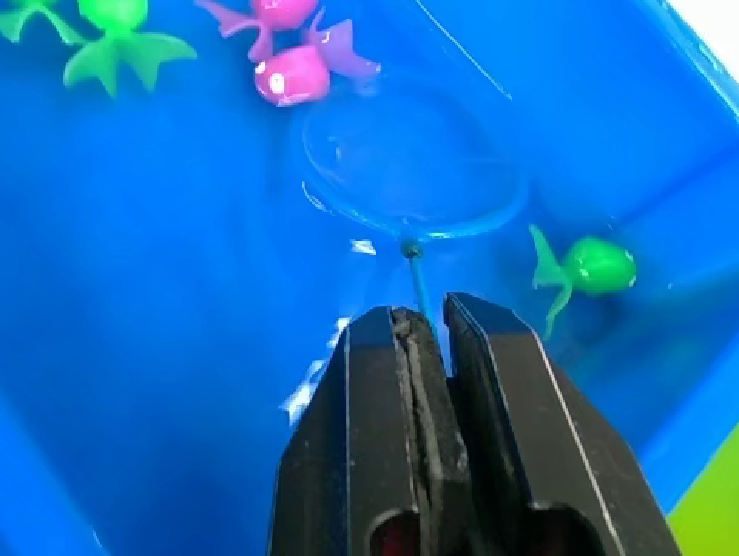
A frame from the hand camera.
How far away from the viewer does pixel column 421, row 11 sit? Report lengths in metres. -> Around 0.214 m.
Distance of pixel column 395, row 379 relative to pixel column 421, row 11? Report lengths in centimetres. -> About 17.9 cm, straight-line.
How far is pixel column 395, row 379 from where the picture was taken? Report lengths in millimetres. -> Somewhere near 69 mm.
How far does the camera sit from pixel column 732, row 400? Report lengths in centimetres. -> The camera is 12.4 cm from pixel column 732, row 400.
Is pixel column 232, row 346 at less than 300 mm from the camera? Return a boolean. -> true
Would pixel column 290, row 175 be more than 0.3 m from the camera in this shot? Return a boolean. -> false
